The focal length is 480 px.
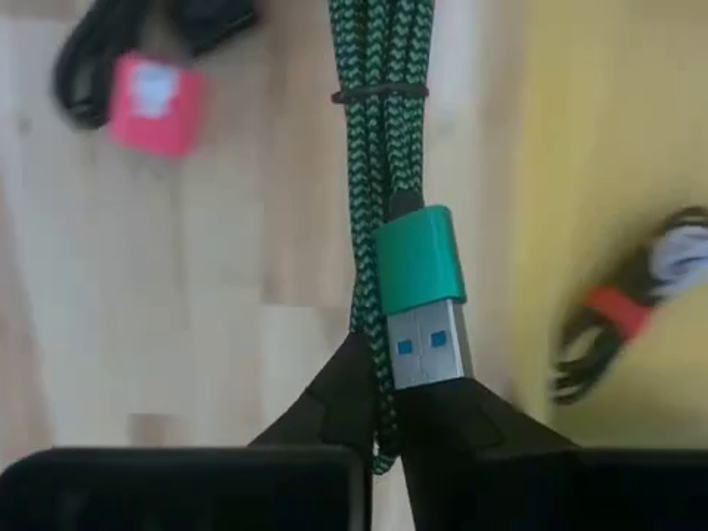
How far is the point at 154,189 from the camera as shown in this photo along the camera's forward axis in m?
0.252

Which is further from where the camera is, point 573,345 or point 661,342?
point 661,342

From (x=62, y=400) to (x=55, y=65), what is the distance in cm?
20.0

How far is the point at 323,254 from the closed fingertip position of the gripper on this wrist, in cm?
16.4

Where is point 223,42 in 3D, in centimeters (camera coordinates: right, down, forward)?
(-5.7, -9.7, 20.6)

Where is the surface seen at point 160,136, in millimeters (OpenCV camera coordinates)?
(-87, -58, 211)

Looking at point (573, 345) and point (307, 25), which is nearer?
point (307, 25)

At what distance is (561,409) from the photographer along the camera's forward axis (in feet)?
0.932

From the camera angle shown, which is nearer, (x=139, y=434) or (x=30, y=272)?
(x=30, y=272)

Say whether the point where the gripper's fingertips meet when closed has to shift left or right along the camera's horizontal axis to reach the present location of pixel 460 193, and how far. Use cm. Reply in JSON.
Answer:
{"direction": "right", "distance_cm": 5.1}

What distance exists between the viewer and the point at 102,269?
0.870 feet

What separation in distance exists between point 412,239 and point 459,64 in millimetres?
184

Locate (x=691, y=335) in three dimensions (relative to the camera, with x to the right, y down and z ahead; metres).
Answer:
(0.207, 0.043, 0.299)

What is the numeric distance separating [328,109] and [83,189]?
0.450 feet

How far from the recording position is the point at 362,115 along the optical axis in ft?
0.319

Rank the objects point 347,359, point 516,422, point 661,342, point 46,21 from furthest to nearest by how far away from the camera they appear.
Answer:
1. point 661,342
2. point 46,21
3. point 347,359
4. point 516,422

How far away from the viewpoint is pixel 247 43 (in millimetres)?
230

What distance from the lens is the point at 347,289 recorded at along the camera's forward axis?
278 millimetres

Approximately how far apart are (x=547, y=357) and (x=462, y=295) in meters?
0.238

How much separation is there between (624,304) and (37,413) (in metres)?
0.358

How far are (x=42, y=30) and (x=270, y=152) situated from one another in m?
0.122

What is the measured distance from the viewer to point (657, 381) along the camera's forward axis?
0.301 metres

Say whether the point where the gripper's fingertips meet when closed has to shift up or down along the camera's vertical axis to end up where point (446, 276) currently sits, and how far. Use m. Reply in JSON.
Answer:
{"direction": "up", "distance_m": 0.017}

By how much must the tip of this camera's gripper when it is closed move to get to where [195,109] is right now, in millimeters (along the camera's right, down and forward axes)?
(-81, -92, 113)

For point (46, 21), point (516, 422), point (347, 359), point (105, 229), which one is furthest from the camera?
point (105, 229)

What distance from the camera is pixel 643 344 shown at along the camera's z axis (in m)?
0.299

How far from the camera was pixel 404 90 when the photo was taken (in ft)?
0.310
